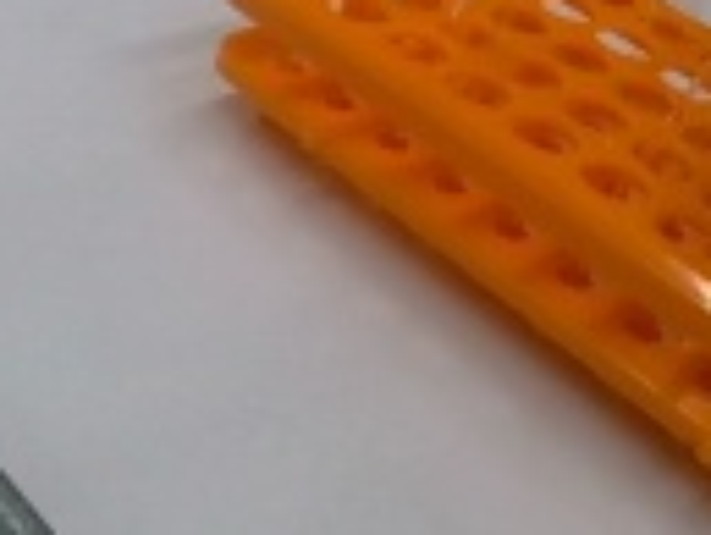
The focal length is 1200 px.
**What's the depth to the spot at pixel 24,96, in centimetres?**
35.0 cm

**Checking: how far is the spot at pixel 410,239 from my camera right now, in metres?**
0.337 m

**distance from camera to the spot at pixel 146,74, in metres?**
0.375 m

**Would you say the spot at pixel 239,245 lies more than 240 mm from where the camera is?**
yes

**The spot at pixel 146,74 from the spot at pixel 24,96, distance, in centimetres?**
4.1 cm

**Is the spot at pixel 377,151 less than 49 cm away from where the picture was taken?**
yes

